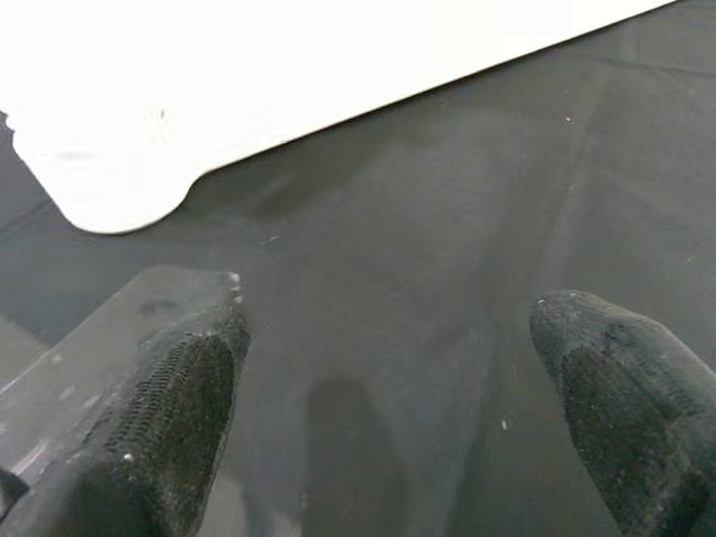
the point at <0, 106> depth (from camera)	0.167 m.
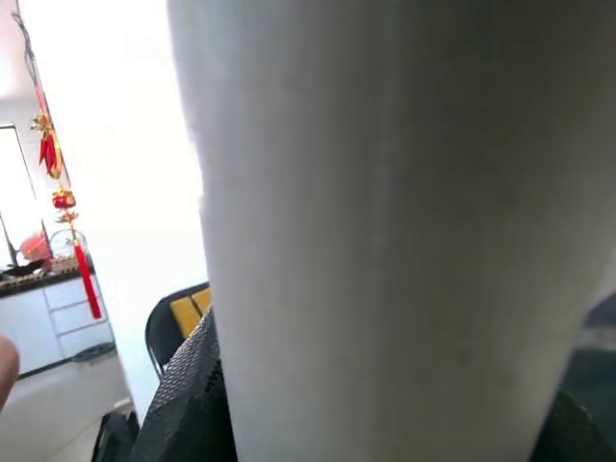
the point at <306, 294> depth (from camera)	0.053 m.
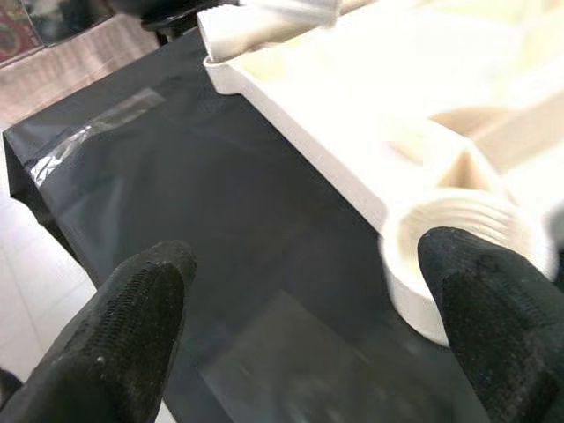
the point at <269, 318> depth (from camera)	0.202 m.
